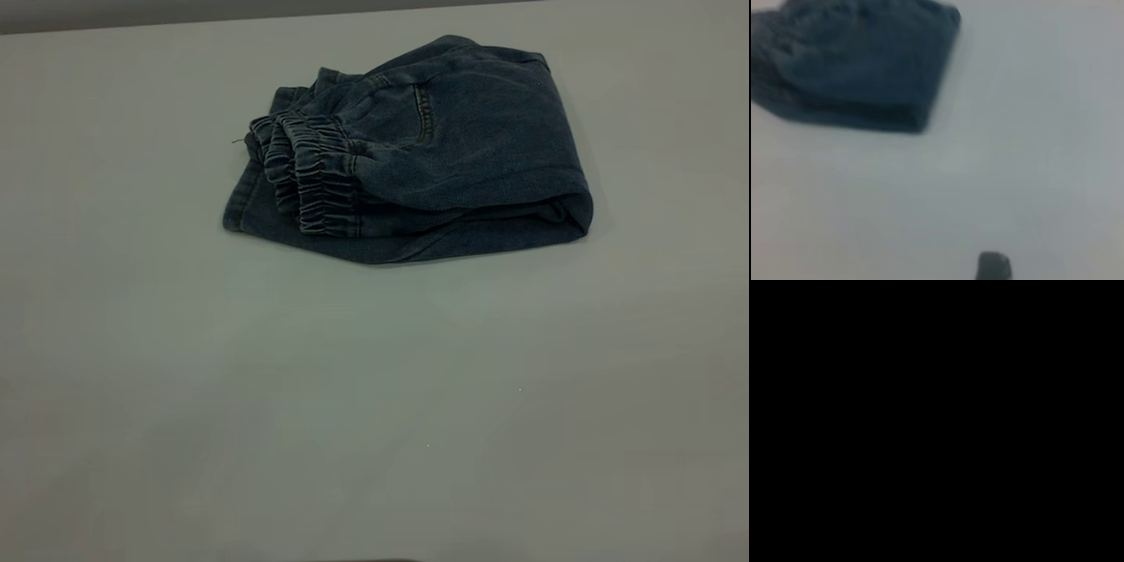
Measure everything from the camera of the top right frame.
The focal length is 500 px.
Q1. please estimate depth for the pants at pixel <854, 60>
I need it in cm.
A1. 58.5 cm

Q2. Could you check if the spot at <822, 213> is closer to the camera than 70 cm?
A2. yes

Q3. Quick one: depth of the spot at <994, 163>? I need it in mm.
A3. 524 mm

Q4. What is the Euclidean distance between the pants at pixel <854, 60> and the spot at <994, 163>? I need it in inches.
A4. 8.1 in

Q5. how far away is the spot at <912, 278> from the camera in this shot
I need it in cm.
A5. 45.6 cm

